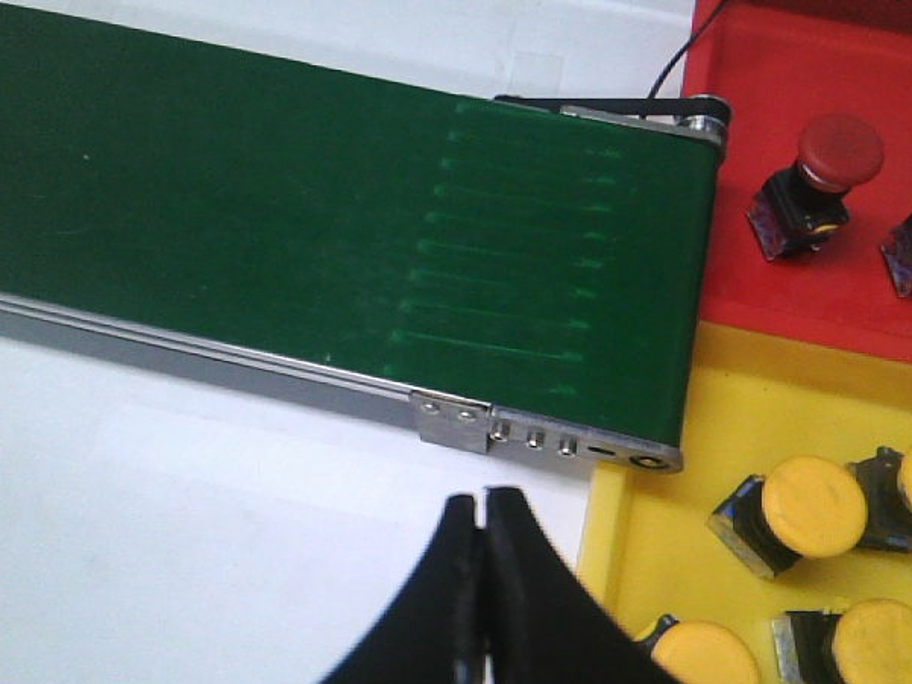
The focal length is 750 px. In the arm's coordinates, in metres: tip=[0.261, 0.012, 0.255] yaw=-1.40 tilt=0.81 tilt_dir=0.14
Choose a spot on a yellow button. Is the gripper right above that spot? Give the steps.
Yellow button: at (888, 652)
Where the gripper would land: (480, 653)
Error right in the image ~ 0.141 m
Error up in the image ~ -0.006 m
Image right, in the arm's axes = (cos(yaw), sin(yaw)) = (cos(-1.40), sin(-1.40)) = (0.170, -0.985)
Image up, in the arm's axes = (-sin(yaw), cos(yaw)) = (0.985, 0.170)
Move = error right * image right + error up * image up = 0.141 * (0.170, -0.985) + (-0.006) * (0.985, 0.170) = (0.018, -0.140) m
Target = tip + move = (0.261, 0.012) + (0.018, -0.140) = (0.279, -0.128) m
Length of the move = sqrt(0.018**2 + (-0.140)**2) = 0.141 m
Lined up (within 0.02 m)? 0.141 >= 0.02, so no
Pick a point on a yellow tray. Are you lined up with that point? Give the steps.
Yellow tray: at (771, 398)
Where the gripper would land: (480, 653)
Error right in the image ~ 0.146 m
Error up in the image ~ 0.116 m
Image right, in the arm's axes = (cos(yaw), sin(yaw)) = (cos(-1.40), sin(-1.40)) = (0.170, -0.985)
Image up, in the arm's axes = (-sin(yaw), cos(yaw)) = (0.985, 0.170)
Move = error right * image right + error up * image up = 0.146 * (0.170, -0.985) + 0.116 * (0.985, 0.170) = (0.139, -0.124) m
Target = tip + move = (0.261, 0.012) + (0.139, -0.124) = (0.400, -0.112) m
Length of the move = sqrt(0.139**2 + (-0.124)**2) = 0.186 m
Lined up (within 0.02 m)? 0.186 >= 0.02, so no
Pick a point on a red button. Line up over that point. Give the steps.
Red button: at (841, 150)
Where the gripper would land: (480, 653)
Error right in the image ~ 0.164 m
Error up in the image ~ 0.202 m
Image right, in the arm's axes = (cos(yaw), sin(yaw)) = (cos(-1.40), sin(-1.40)) = (0.170, -0.985)
Image up, in the arm's axes = (-sin(yaw), cos(yaw)) = (0.985, 0.170)
Move = error right * image right + error up * image up = 0.164 * (0.170, -0.985) + 0.202 * (0.985, 0.170) = (0.227, -0.127) m
Target = tip + move = (0.261, 0.012) + (0.227, -0.127) = (0.488, -0.115) m
Length of the move = sqrt(0.227**2 + (-0.127)**2) = 0.260 m
Lined up already (within 0.02 m)? 0.260 >= 0.02, so no
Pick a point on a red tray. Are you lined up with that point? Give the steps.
Red tray: at (788, 67)
Where the gripper would land: (480, 653)
Error right in the image ~ 0.189 m
Error up in the image ~ 0.324 m
Image right, in the arm's axes = (cos(yaw), sin(yaw)) = (cos(-1.40), sin(-1.40)) = (0.170, -0.985)
Image up, in the arm's axes = (-sin(yaw), cos(yaw)) = (0.985, 0.170)
Move = error right * image right + error up * image up = 0.189 * (0.170, -0.985) + 0.324 * (0.985, 0.170) = (0.351, -0.131) m
Target = tip + move = (0.261, 0.012) + (0.351, -0.131) = (0.612, -0.119) m
Length of the move = sqrt(0.351**2 + (-0.131)**2) = 0.375 m
Lined up (within 0.02 m)? 0.375 >= 0.02, so no
